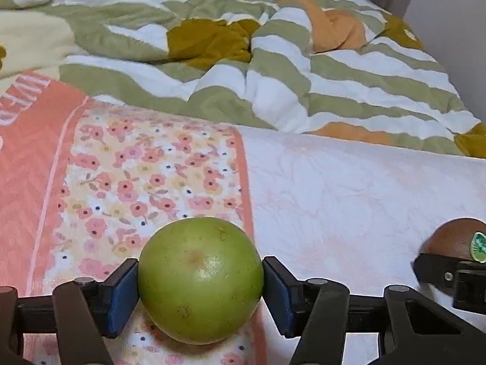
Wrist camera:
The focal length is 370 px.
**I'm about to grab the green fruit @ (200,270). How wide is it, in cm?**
approximately 4.6 centimetres

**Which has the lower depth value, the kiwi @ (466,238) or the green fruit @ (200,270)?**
the green fruit

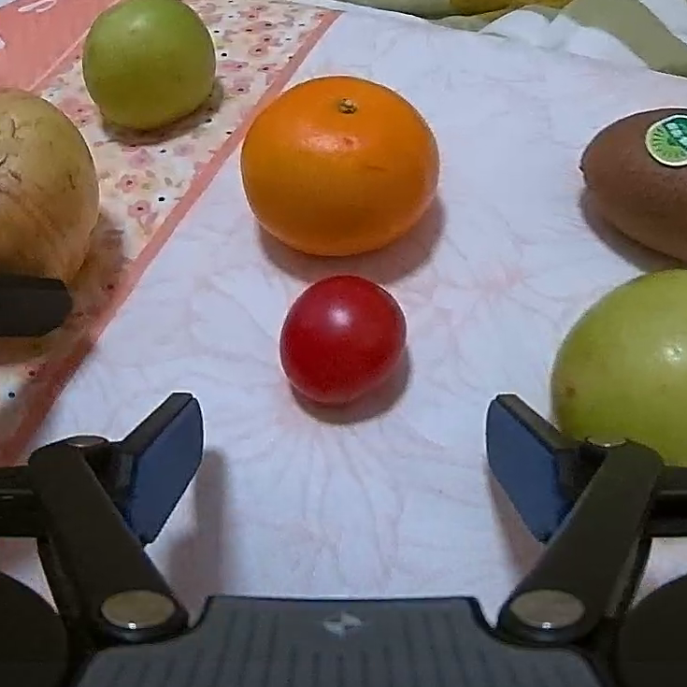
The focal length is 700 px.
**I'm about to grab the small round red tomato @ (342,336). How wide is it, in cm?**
approximately 3.3 centimetres

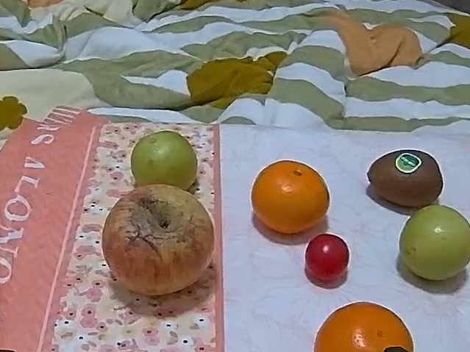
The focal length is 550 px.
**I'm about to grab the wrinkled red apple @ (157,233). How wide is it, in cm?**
approximately 6.9 centimetres

